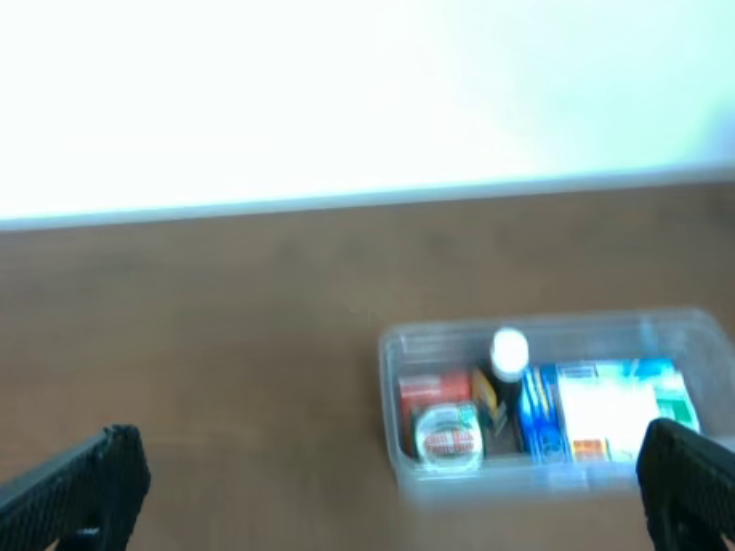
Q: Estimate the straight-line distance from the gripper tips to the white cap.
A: 37.5 centimetres
